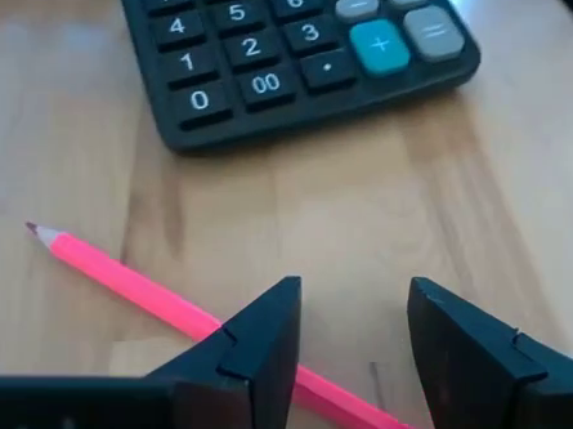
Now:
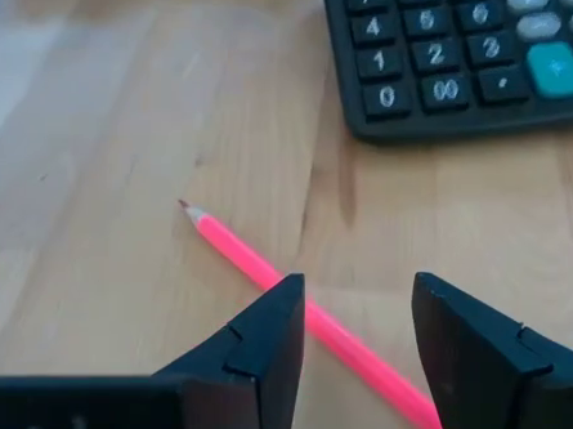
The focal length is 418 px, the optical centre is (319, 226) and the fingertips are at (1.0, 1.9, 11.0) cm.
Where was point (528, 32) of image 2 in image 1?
[347, 12]
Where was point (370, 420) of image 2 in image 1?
out of view
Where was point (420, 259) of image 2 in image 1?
[266, 274]
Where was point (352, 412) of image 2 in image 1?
out of view
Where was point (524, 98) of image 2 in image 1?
[352, 80]
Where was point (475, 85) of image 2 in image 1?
[300, 74]
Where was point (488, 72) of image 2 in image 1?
[310, 58]
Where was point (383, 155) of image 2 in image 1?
[212, 167]
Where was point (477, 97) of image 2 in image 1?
[303, 85]
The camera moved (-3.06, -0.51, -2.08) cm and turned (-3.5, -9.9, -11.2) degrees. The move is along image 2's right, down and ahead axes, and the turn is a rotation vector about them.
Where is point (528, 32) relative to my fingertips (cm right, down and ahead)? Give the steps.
Same point in image 1: (347, 12)
Lens distortion: small
Without the rotation = (347, 12) rotated by (3.5, 9.9, 11.2) degrees = (470, -12)
Parallax in x = 470 - 528 = -58 px
Pixels from centre = 470 - 319 = 151 px
Depth = (focal length * move right - pixels from centre * move ahead) / parallax = (418 * (-3.06) - 151 * (-2.08)) / (-58) = (-1279.08 - (-314.08)) / (-58) = -965 / (-58) = 16.6 cm
Right of the camera ≈ 8.4 cm
Down from the camera ≈ -7.8 cm
Offset = (right, down, depth) - fingertips = (8.4, -7.8, 16.6) - (1.0, 1.9, 11.0) = (7.4, -9.7, 5.6) cm
Between the fingers? no
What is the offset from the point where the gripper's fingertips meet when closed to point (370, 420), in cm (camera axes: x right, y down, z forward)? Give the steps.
Same point in image 1: out of view, so can't triangulate
Estimated depth ≈ 11.7 cm
Right of the camera = (x - centre x) * depth / focal length = (370 - 319) * 11.7 / 418 = 1.4 cm
Down from the camera = (y - centre y) * depth / focal length = (420 - 226) * 11.7 / 418 = 5.4 cm
Offset = (right, down, depth) - fingertips = (1.4, 5.4, 11.7) - (1.0, 1.9, 11.0) = (0.4, 3.5, 0.7) cm
Between the fingers? no
